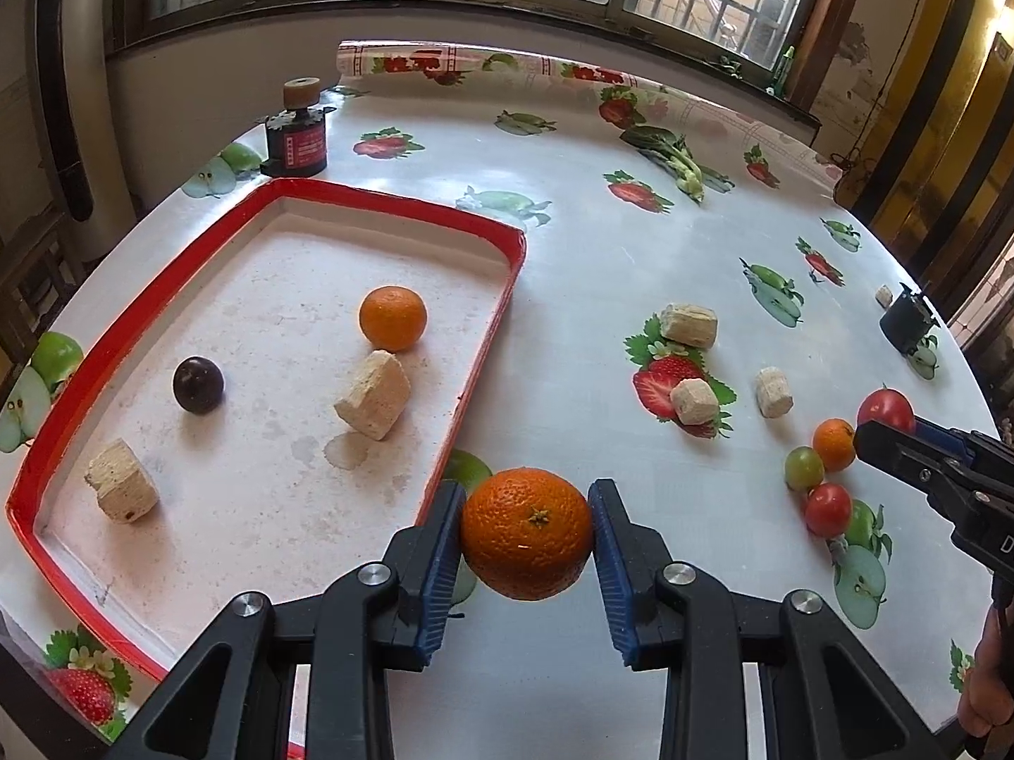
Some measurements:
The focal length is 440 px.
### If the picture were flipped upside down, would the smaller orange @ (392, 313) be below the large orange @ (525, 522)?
yes

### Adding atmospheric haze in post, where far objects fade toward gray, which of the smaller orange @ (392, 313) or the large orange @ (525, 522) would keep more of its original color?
the large orange

